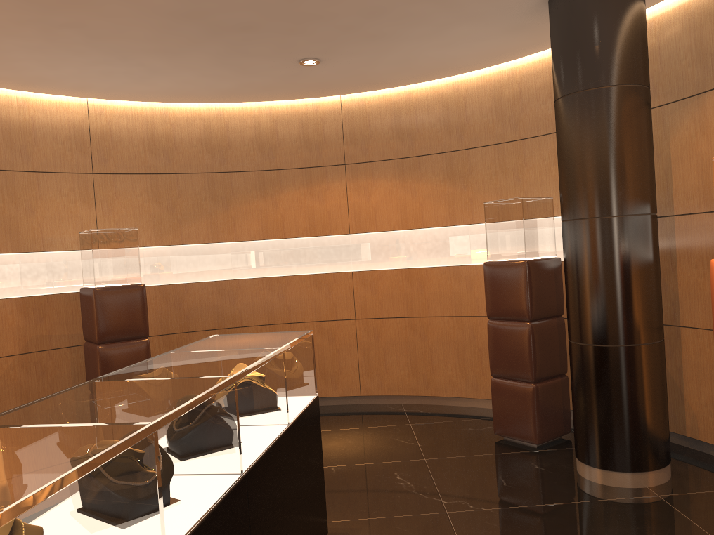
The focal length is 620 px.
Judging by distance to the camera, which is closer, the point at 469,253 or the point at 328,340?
the point at 469,253

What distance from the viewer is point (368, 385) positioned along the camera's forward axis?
6695mm

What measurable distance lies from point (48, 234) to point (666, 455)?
5.46 metres

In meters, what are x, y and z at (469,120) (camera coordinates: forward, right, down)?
(6.13, 1.10, -1.45)

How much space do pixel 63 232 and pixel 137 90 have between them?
1515mm

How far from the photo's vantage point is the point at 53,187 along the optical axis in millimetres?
5892

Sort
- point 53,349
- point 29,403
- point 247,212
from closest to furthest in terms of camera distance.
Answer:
point 29,403 → point 53,349 → point 247,212

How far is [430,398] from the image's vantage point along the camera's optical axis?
6550mm

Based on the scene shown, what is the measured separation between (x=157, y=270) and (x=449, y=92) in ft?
11.4

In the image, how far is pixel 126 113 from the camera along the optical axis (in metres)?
6.29

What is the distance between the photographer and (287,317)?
6748mm

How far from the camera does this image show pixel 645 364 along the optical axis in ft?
13.2

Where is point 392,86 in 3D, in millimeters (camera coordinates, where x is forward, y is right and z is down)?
(6337, 361, -1841)

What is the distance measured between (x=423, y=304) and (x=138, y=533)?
16.6 feet

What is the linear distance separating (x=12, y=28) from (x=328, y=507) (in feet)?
12.6

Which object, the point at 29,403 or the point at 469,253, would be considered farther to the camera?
the point at 469,253

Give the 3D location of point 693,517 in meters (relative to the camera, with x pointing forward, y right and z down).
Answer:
(3.58, 1.94, 1.44)

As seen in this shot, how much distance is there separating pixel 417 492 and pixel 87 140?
453 cm

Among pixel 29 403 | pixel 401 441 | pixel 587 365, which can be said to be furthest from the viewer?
pixel 401 441

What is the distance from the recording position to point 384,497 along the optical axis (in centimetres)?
417

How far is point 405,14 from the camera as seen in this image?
174 inches

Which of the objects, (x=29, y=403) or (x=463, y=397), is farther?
(x=463, y=397)

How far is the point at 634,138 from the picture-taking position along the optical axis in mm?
3997
